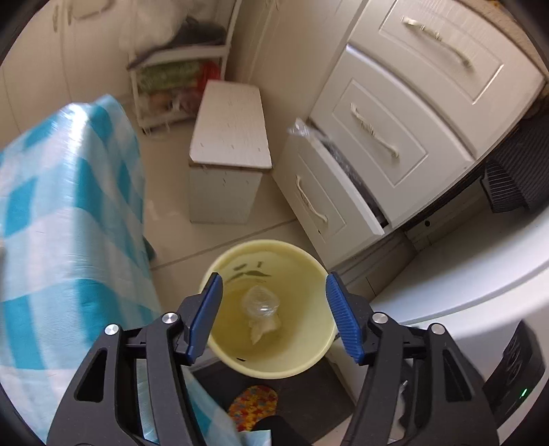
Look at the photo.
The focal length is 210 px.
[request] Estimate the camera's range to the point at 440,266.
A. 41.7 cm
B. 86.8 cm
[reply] A
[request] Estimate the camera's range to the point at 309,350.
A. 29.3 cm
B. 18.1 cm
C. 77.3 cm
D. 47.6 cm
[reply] A
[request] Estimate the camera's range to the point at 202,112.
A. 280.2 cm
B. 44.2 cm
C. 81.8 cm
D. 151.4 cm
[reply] B
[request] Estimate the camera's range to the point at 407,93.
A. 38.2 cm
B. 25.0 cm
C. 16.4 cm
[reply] B
